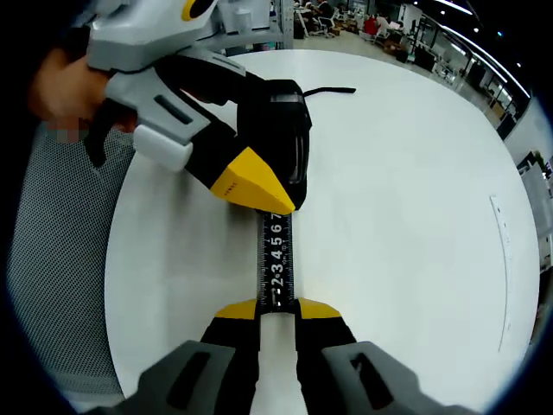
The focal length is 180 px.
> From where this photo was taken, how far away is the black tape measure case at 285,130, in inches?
3.7
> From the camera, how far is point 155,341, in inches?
4.2
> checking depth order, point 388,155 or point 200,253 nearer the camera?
point 200,253
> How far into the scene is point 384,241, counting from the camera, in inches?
5.4
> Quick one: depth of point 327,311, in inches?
3.3
